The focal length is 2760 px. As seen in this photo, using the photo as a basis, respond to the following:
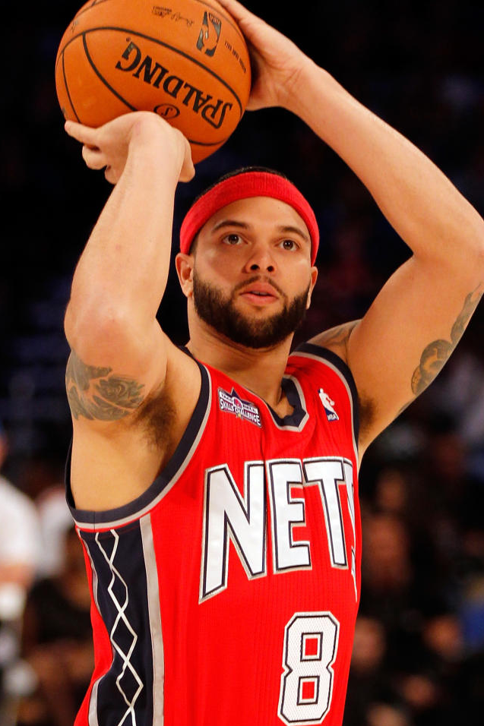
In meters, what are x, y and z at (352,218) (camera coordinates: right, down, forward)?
(0.99, -1.30, 24.82)

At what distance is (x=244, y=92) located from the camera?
21.1ft

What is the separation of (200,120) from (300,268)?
1.35 feet

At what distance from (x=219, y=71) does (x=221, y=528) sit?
3.78ft

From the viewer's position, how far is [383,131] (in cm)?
640

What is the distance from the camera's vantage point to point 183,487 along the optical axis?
222 inches

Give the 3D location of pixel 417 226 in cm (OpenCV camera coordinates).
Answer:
(40, -31, 638)

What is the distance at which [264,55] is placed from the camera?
648cm

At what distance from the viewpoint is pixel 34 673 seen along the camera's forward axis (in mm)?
18941

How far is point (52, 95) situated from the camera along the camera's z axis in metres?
27.9

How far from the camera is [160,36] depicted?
6210 mm

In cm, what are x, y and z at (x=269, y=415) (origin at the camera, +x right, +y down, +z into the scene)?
(6, 12, 611)

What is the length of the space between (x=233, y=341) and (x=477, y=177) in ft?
61.8

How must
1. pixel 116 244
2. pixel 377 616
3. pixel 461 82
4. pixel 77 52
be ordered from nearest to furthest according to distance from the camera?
1. pixel 116 244
2. pixel 77 52
3. pixel 377 616
4. pixel 461 82

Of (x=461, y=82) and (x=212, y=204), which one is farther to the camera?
(x=461, y=82)

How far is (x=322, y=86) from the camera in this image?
644 centimetres

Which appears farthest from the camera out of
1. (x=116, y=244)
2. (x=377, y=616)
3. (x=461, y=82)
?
(x=461, y=82)

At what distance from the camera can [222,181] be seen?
659 centimetres

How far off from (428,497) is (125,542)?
566 inches

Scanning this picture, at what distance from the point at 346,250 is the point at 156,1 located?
56.6 feet

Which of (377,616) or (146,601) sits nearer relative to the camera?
(146,601)

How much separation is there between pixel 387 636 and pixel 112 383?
1324 cm
